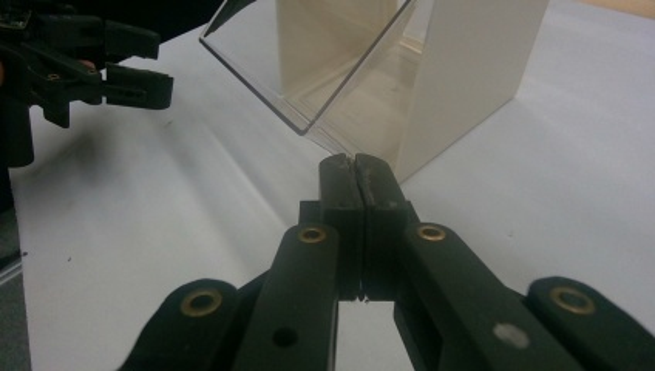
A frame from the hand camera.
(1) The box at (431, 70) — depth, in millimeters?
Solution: roughly 163 mm
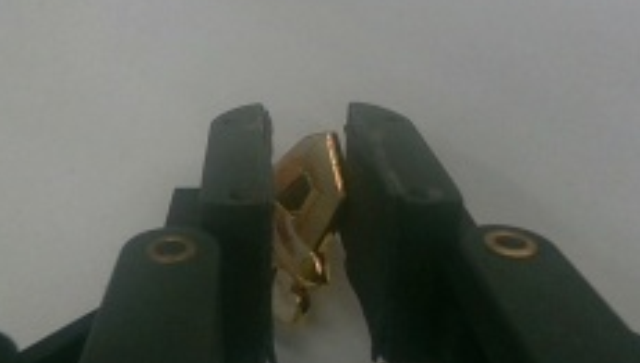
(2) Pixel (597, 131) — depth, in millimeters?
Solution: roughly 133 mm
